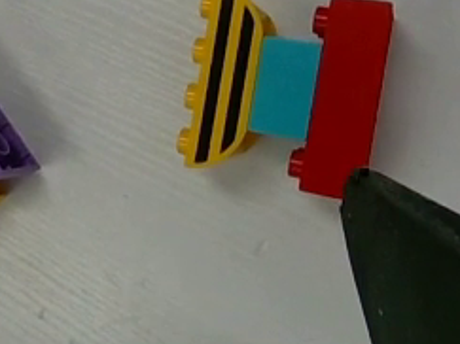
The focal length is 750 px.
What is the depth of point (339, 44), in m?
0.233
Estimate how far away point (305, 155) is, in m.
0.236
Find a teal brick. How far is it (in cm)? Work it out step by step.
Pixel: (284, 93)
Endpoints: (276, 134), (293, 39)
Size in pixels = √((293 - 276)² + (134 - 39)²) = 97 px
Physical size ≈ 3.1 cm
Depth = focal length × physical size / size in pixels = 750 × 3.1 / 97 = 24.0 cm
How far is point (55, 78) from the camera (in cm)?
30.1
